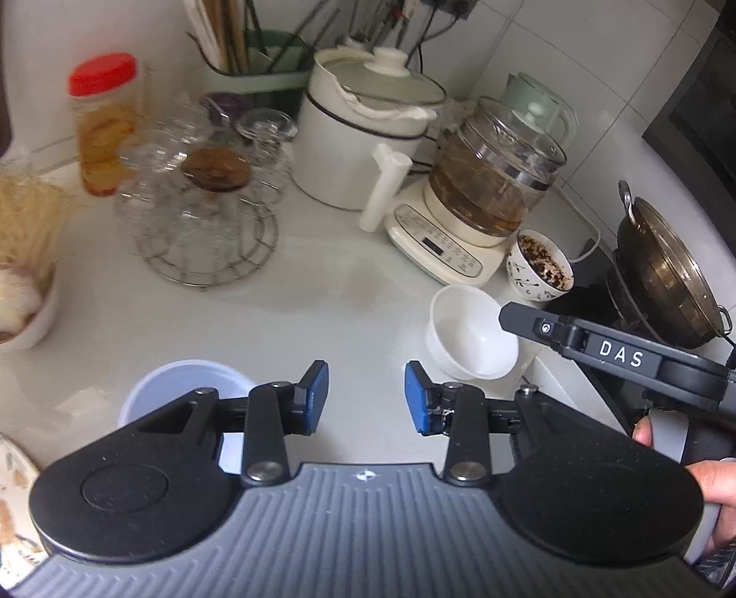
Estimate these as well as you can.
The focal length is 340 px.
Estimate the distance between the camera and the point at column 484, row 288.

about 48.6 cm

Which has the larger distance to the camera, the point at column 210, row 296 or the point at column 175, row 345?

the point at column 210, row 296

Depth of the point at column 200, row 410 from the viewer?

about 8.1 cm

